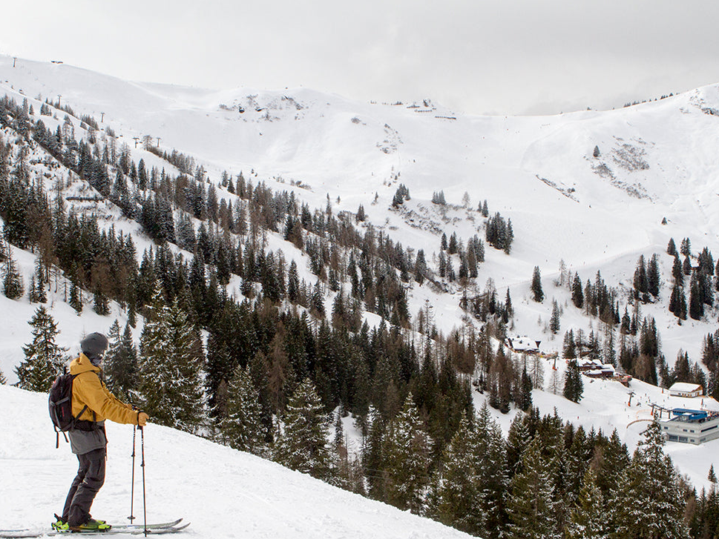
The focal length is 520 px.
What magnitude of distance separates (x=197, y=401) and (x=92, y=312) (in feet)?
148

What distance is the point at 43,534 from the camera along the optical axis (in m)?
6.87

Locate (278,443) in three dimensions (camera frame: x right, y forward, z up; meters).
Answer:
(-5.21, 33.20, -11.24)

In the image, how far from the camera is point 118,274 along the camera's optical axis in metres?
78.6

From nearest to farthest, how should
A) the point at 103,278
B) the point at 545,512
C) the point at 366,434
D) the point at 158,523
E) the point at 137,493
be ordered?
the point at 158,523
the point at 137,493
the point at 545,512
the point at 366,434
the point at 103,278

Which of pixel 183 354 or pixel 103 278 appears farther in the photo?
pixel 103 278

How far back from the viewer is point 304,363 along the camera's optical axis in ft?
217

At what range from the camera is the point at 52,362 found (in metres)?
36.5

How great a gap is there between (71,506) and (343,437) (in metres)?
52.6

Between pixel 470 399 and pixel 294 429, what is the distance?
47.1 m

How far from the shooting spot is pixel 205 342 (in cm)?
6767

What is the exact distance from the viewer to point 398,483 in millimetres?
33551

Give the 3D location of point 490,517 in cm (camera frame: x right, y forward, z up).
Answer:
(807, 3234, -1542)

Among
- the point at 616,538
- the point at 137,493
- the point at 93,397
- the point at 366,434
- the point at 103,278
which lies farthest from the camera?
the point at 103,278

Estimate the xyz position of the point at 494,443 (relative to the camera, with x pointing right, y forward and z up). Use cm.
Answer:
(905, 3515, -1174)

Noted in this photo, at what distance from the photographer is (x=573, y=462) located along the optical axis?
151ft

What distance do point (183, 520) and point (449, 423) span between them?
5496cm

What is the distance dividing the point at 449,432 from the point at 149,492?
51885 millimetres

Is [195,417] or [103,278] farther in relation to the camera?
[103,278]

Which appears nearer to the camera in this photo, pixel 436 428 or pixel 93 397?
pixel 93 397

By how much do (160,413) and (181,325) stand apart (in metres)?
6.28

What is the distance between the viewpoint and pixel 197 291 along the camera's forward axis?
76.1 m

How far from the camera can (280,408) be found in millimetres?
55615
